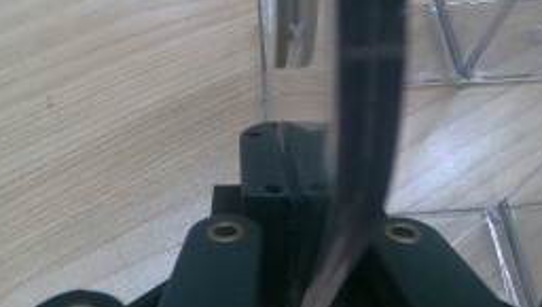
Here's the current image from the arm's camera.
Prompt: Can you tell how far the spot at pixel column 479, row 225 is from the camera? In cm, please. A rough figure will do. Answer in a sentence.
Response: The spot at pixel column 479, row 225 appears at a camera distance of 16 cm.

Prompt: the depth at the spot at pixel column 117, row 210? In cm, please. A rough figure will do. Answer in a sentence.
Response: The spot at pixel column 117, row 210 lies at roughly 17 cm from the camera.

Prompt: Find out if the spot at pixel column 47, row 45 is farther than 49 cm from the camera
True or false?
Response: false

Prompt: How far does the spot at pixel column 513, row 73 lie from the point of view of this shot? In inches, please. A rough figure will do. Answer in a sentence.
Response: The distance from the camera to the spot at pixel column 513, row 73 is 8 in.

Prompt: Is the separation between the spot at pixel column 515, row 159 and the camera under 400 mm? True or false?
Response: true

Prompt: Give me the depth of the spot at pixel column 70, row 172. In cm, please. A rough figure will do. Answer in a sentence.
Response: Relative to the camera, the spot at pixel column 70, row 172 sits at a depth of 17 cm.

